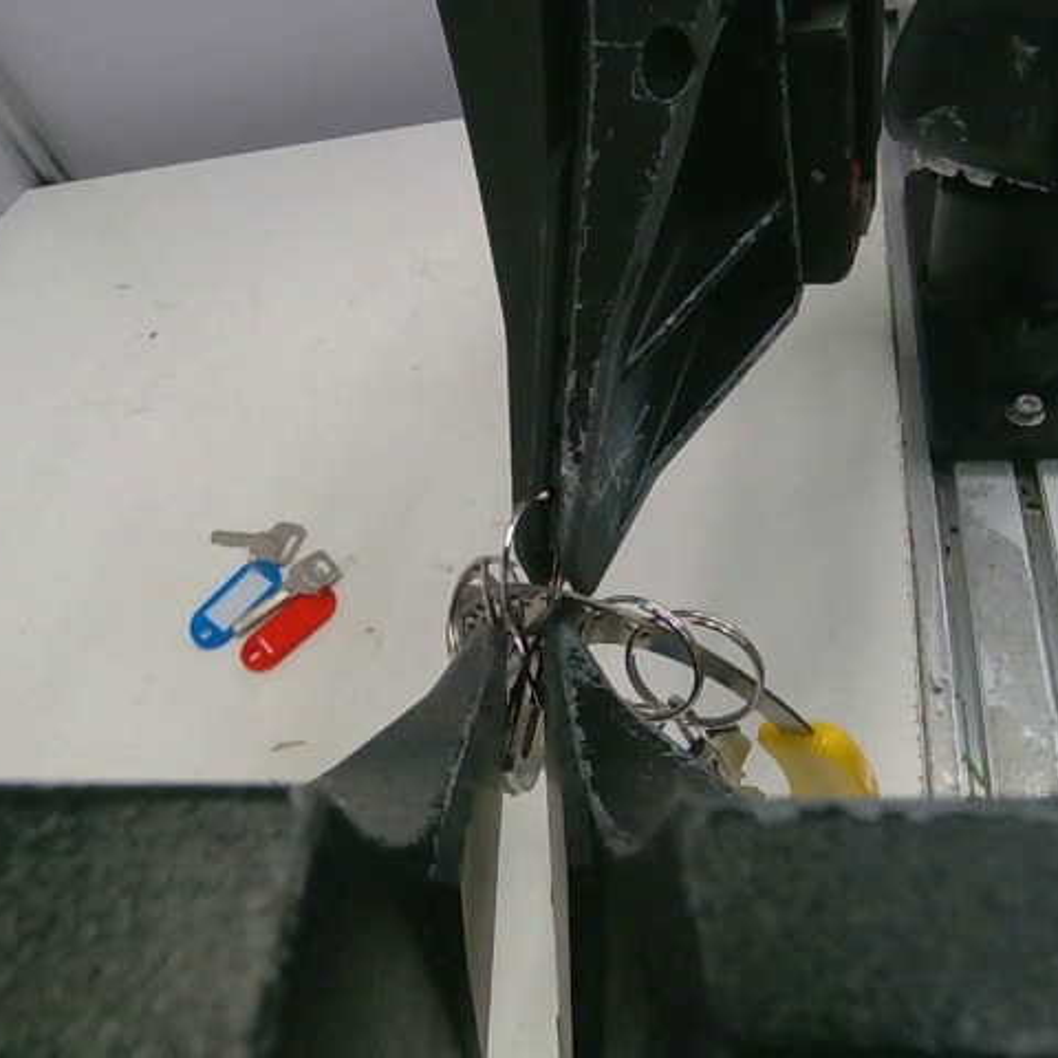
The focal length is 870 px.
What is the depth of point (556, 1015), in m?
0.260
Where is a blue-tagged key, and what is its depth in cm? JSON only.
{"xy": [256, 583], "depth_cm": 39.6}
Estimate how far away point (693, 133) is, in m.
0.149
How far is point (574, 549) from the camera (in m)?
0.142
